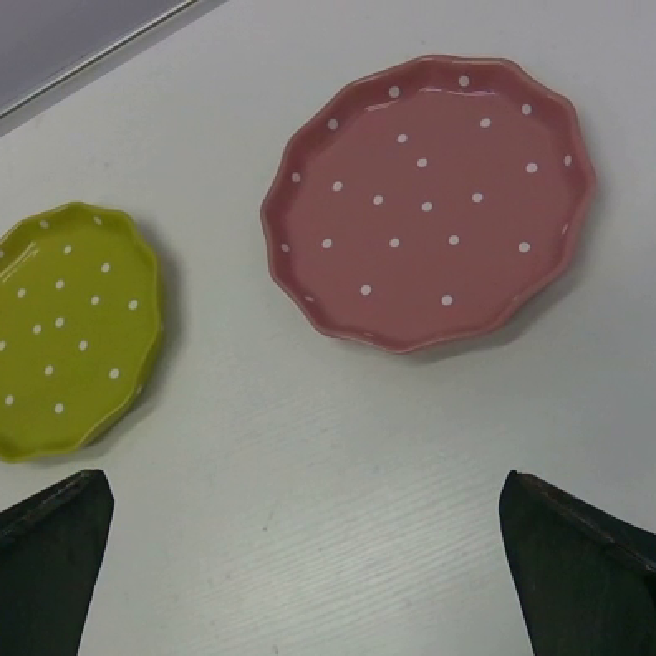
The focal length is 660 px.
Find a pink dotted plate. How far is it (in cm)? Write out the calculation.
Pixel: (426, 206)
Endpoints: (303, 310), (553, 93)
Size in pixels = sqrt((553 - 303)^2 + (310 - 93)^2) = 331 px
Physical size: about 19.1 cm
Depth = focal length * physical size / size in pixels = 660 * 19.1 / 331 = 38.1 cm
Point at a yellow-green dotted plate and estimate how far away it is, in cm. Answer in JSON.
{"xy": [53, 323], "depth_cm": 47.5}
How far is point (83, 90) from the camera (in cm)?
54.5
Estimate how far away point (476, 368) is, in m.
0.365
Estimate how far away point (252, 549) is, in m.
0.384
